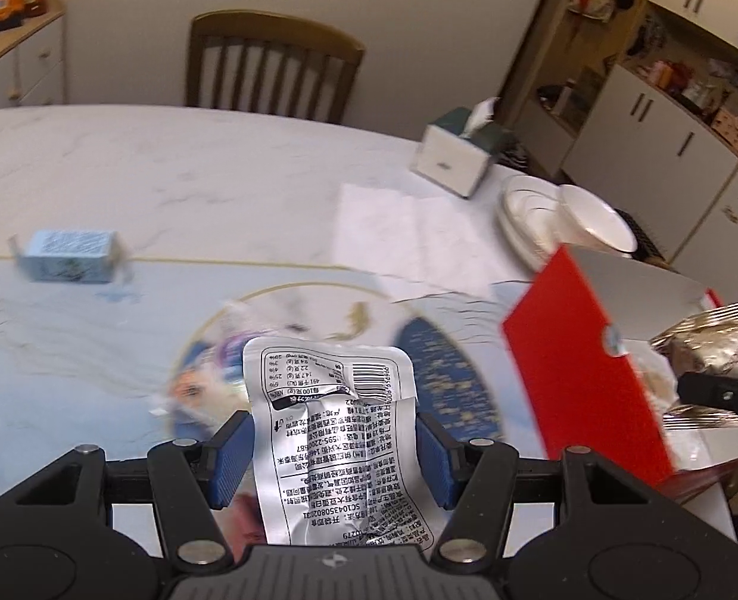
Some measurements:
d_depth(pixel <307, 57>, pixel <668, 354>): 79.3 centimetres
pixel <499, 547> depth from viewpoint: 6.2 centimetres
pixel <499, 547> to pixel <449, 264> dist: 40.1 centimetres
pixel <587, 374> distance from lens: 30.0 centimetres
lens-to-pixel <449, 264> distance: 45.1 centimetres
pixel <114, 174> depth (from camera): 40.0 centimetres
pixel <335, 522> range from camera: 13.9 centimetres
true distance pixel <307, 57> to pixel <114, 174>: 82.4 centimetres
